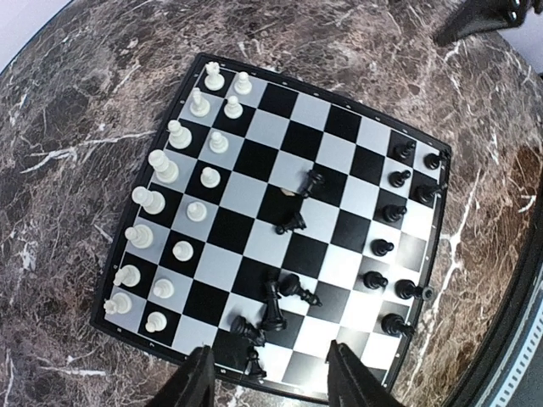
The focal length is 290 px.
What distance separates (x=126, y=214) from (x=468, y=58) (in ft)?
1.567

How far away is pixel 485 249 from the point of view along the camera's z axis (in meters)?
0.265

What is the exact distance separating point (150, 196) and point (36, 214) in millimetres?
155

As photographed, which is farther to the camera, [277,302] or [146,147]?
[146,147]

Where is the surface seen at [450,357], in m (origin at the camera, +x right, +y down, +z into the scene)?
(0.202, 0.166, 0.242)

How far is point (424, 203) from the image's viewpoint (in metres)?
0.250

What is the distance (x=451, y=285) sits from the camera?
25.6cm

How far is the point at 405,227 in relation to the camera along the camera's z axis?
0.802 ft

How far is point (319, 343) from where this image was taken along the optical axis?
0.731ft

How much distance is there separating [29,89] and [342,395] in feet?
1.375

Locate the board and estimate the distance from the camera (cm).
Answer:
(254, 161), 24.5 cm

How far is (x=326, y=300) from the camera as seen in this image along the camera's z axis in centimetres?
22.9

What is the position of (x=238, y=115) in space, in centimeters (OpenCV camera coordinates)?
(-2.2, -7.8, 24.9)

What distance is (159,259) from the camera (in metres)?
0.226

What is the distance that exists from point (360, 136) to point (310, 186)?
74 millimetres

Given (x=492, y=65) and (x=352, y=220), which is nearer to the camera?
(x=352, y=220)

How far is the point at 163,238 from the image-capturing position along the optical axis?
22.9 cm

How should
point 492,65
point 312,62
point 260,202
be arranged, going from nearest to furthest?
point 260,202 → point 312,62 → point 492,65
